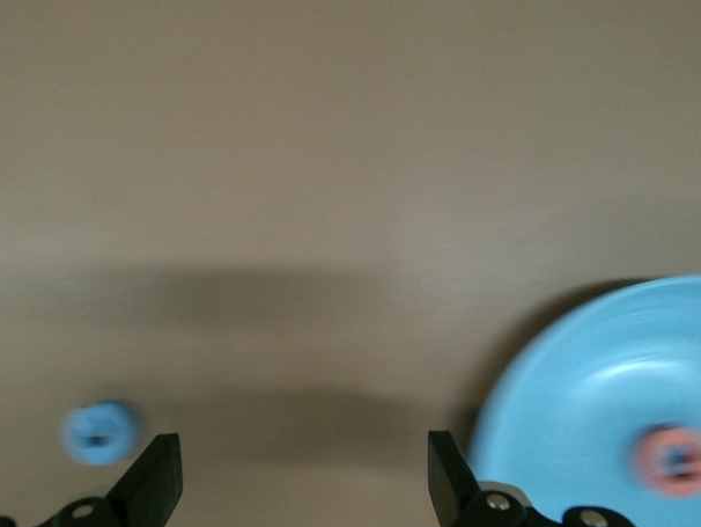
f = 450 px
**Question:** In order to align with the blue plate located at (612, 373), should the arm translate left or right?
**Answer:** right

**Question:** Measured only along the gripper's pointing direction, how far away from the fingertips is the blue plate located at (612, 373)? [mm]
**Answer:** 52 mm

